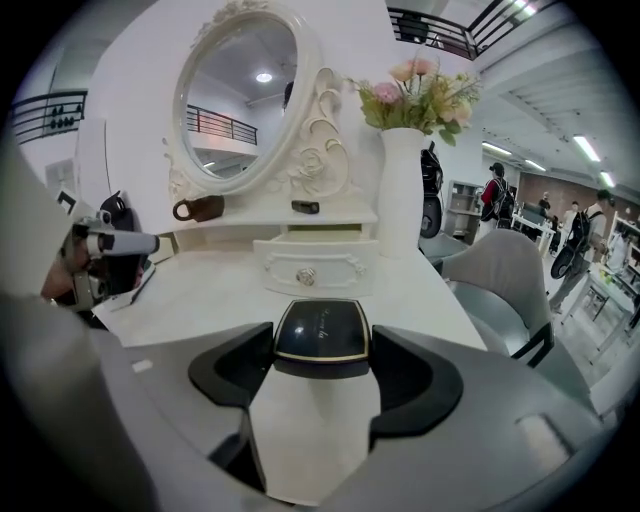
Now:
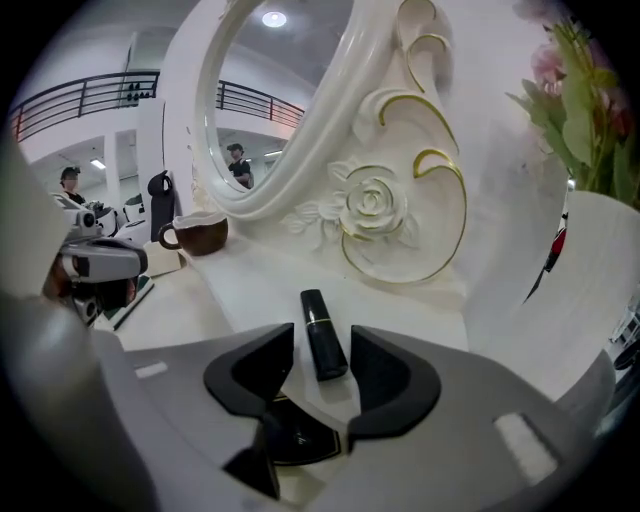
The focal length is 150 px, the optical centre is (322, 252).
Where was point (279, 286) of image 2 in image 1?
[275, 211]
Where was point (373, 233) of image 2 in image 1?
[315, 175]
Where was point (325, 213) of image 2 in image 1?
[292, 173]
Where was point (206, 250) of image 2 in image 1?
[213, 215]
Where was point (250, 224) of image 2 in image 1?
[240, 197]
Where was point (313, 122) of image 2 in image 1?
[282, 133]
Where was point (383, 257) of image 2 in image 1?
[322, 185]
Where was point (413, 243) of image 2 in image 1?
[332, 175]
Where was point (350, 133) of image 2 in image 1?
[298, 137]
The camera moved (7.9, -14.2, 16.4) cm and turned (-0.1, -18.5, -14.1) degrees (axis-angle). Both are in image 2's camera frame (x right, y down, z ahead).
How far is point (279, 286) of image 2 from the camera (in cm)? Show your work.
Match in image 1: (275, 211)
Lens distortion: small
Corrected for the turn = (275, 211) rotated by (0.1, 18.5, 14.1) degrees = (335, 208)
Shift in y = 208 - 286 = -78 px
Pixels from centre = 208 - 252 = -44 px
Depth = (focal length * move down - pixels from centre * move ahead) / shift = (150 * (-14.2) - (-44) * 16.4) / (-78) = (-2130 - (-721.6)) / (-78) = -1408.4 / (-78) = 18.1 cm
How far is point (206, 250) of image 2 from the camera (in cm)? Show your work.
Match in image 1: (213, 215)
Lens distortion: too large to triangulate
Estimated depth: about 23.0 cm
